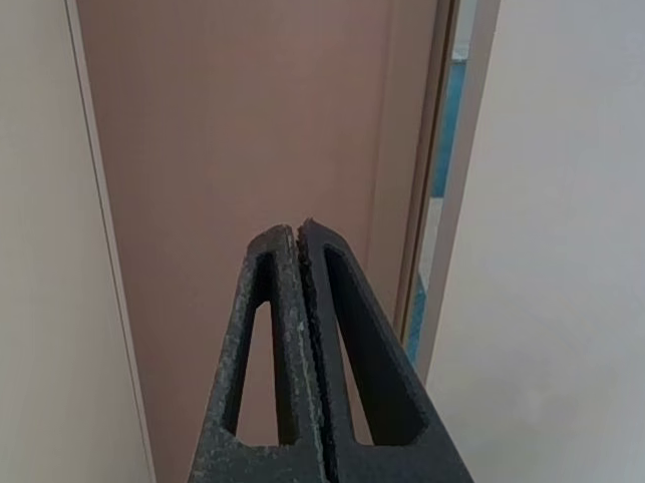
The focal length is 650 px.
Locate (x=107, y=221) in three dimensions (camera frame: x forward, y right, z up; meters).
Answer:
(0.594, -0.200, 0.019)

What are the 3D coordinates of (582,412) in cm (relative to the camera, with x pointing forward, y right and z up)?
(70.7, 27.0, -17.9)

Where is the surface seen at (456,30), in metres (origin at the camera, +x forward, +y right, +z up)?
(0.525, 0.102, 0.162)

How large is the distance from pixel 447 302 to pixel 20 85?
40.5cm

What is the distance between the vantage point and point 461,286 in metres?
0.60

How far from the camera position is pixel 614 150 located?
54.4 cm

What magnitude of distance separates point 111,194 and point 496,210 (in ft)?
1.19

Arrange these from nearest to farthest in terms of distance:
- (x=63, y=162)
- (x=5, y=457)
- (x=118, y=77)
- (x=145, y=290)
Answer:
(x=5, y=457) < (x=63, y=162) < (x=118, y=77) < (x=145, y=290)

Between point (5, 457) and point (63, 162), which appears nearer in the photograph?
point (5, 457)

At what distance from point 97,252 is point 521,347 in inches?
16.13

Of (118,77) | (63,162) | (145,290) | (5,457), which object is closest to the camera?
(5,457)

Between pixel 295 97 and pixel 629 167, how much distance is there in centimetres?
28.0

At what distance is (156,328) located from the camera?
732mm

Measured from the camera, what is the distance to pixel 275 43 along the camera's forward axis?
0.57 metres

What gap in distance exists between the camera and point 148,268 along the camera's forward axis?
687 mm

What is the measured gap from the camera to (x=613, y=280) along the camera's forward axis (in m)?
0.61

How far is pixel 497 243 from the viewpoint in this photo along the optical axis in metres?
0.58

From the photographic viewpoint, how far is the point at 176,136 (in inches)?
24.12

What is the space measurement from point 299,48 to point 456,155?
0.16m

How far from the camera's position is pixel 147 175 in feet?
2.07

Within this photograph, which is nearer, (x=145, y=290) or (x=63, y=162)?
(x=63, y=162)

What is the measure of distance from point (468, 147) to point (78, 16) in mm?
342
